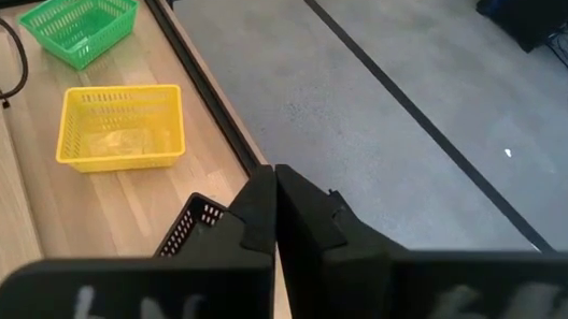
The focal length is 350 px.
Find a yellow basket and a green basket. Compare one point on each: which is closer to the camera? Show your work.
Yellow basket: at (122, 120), depth ≈ 50.5 cm
Green basket: at (79, 23), depth ≈ 60.1 cm
Comparison: 50.5 < 60.1
Closer to the camera: yellow basket
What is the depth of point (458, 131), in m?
1.65
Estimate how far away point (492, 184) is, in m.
1.51
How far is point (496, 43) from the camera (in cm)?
208.4
